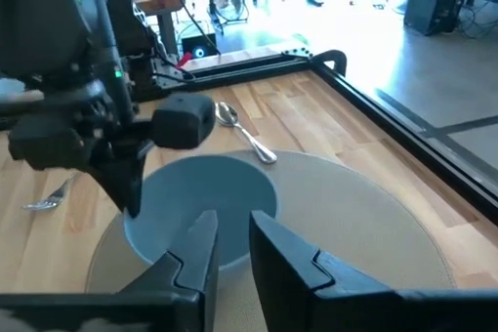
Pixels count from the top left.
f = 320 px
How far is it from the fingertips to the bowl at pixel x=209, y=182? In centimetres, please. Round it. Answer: 26 centimetres.
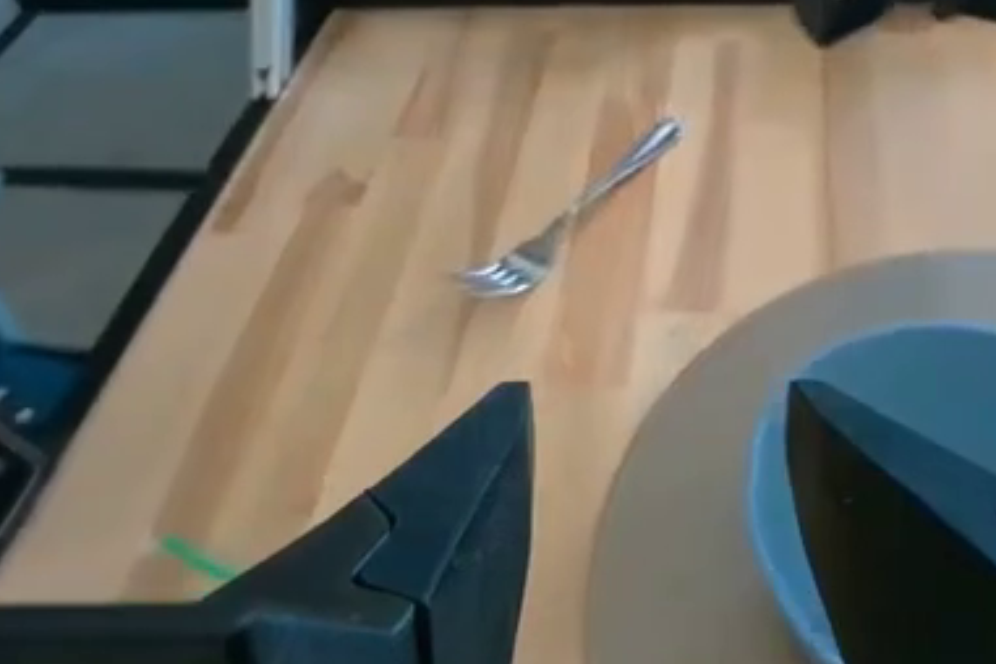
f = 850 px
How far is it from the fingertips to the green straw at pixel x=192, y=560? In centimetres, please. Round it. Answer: 34 centimetres.
